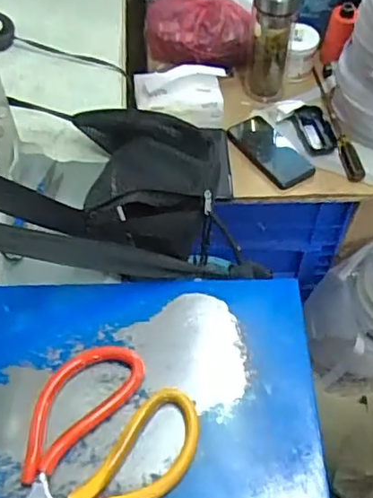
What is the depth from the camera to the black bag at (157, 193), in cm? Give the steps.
Opposite edges: (86, 195), (217, 194)
Actual size across the view ~ 12.6 cm
Apparent size = sqrt((217 - 86)**2 + (195 - 194)**2) = 131 px
Focal length ~ 570 px
Depth = focal length * actual size / apparent size = 570 * 12.6 / 131 = 54.8 cm
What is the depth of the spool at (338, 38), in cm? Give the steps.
Opposite edges: (348, 2), (327, 65)
Actual size across the view ~ 13.2 cm
Apparent size = sqrt((348 - 327)**2 + (65 - 2)**2) = 66 px
Depth = focal length * actual size / apparent size = 570 * 13.2 / 66 = 114.0 cm
